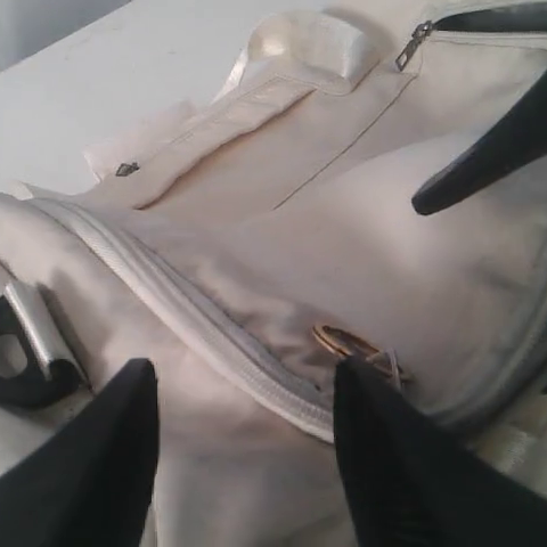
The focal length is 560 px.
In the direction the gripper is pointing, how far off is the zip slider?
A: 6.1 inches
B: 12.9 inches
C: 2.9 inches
B
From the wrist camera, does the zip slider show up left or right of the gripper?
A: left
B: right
B
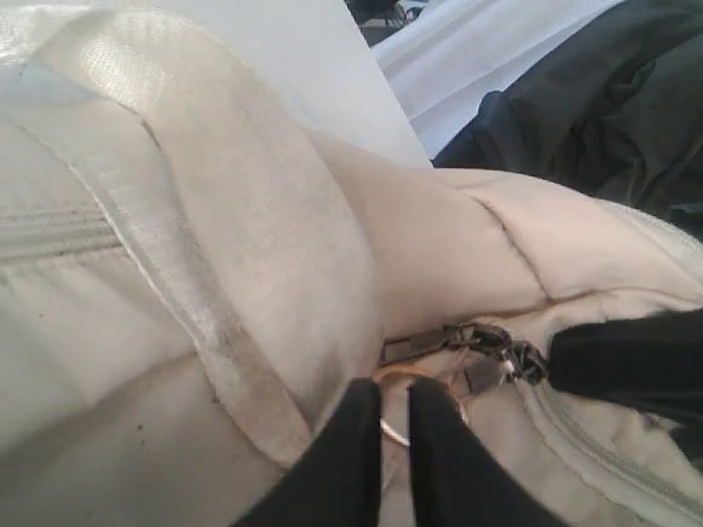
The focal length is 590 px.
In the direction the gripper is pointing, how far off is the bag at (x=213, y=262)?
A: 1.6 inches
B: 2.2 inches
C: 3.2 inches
B
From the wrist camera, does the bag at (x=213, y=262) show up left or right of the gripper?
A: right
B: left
B
